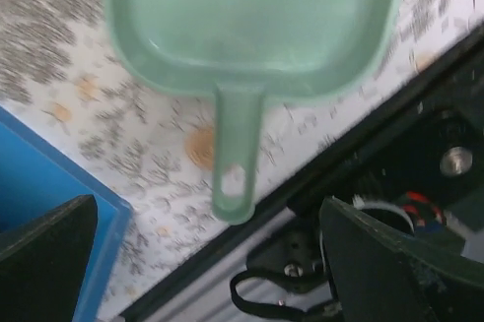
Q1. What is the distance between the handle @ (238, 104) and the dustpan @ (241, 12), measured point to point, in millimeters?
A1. approximately 50 mm

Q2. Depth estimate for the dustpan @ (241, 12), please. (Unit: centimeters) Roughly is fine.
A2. approximately 21 cm

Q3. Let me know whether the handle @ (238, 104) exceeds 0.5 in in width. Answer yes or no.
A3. yes

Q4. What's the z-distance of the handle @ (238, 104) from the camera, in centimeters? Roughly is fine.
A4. approximately 21 cm

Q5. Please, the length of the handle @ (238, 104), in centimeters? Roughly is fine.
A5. approximately 8 cm

